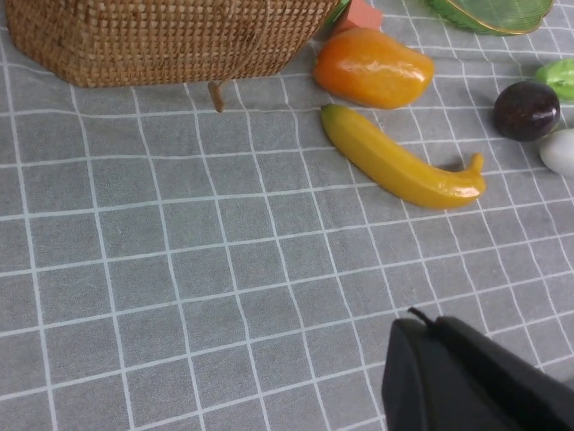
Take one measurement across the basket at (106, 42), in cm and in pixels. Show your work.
True size ≈ 23.1 cm
Edge pixels: (14, 43), (304, 43)
Size in the image = 304 - 14 = 290 px
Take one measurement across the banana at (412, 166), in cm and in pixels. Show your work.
True size ≈ 16.0 cm
Edge pixels: (329, 138), (483, 191)
Size in the image = sqrt((483 - 329)^2 + (191 - 138)^2) = 163 px
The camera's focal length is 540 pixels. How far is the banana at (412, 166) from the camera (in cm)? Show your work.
Distance from the camera = focal length * true size / size in the image = 540 * 16.0 / 163 = 53.0 cm
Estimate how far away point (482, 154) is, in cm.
57.5
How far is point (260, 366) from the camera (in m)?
0.41
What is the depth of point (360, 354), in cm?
44.1
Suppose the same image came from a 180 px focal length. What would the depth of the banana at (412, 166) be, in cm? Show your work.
Distance from the camera = focal length * true size / size in the image = 180 * 16.0 / 163 = 17.7 cm
